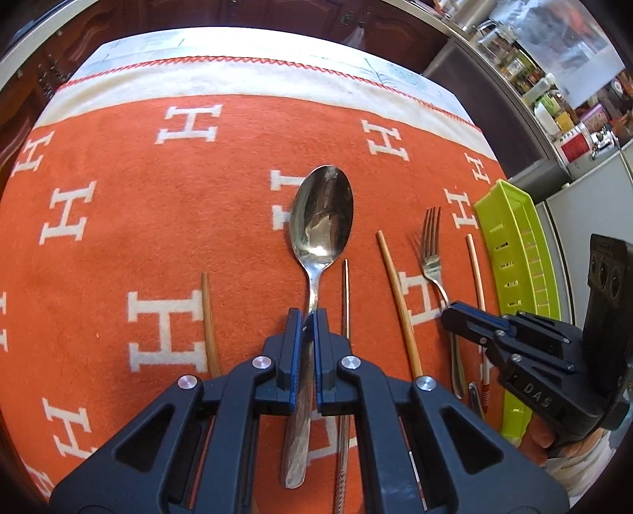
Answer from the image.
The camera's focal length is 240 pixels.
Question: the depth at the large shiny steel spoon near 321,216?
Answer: 14.2 cm

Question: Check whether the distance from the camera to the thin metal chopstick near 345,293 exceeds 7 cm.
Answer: Yep

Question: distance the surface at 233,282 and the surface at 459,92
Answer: 96.3 cm

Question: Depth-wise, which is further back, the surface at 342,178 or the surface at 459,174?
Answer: The surface at 459,174

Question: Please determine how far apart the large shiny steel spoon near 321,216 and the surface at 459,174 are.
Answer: 21.2 cm

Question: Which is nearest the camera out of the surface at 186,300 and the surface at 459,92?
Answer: The surface at 186,300

